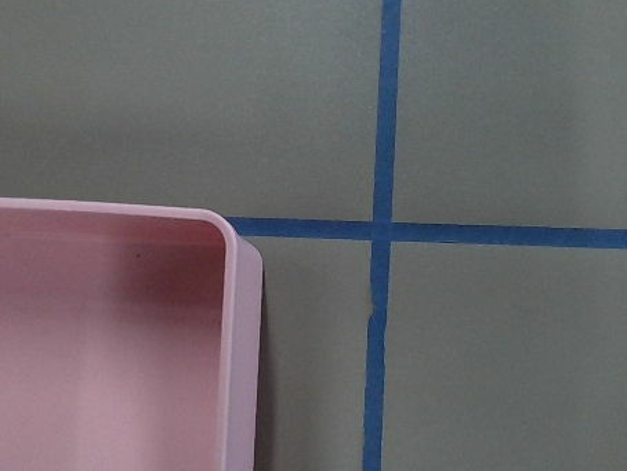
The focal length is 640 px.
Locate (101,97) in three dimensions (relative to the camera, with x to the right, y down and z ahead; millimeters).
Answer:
(-118, -77, 363)

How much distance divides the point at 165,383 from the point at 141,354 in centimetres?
2.1

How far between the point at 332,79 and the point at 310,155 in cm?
4.3

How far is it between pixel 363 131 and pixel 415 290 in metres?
0.090

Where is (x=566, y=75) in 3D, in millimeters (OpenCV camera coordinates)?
(134, -85, 337)

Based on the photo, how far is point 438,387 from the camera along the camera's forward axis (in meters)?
0.336

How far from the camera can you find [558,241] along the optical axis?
1.093ft

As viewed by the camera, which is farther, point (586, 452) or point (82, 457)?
point (82, 457)

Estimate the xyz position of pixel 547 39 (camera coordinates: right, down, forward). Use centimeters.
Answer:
(12.4, -10.4, 33.9)

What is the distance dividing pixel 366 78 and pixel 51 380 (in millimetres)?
240

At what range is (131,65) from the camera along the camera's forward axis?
1.188ft

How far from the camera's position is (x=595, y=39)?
33.7cm

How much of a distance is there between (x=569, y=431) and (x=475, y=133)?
0.165 m

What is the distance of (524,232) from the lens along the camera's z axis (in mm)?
335

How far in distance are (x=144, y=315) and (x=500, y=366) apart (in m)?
0.194

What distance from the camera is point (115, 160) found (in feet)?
1.182

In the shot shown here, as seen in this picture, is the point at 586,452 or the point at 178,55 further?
the point at 178,55

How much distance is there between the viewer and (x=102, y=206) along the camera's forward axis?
255 millimetres

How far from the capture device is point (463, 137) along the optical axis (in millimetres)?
341

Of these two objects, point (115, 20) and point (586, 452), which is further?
point (115, 20)

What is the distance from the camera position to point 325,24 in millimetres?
352
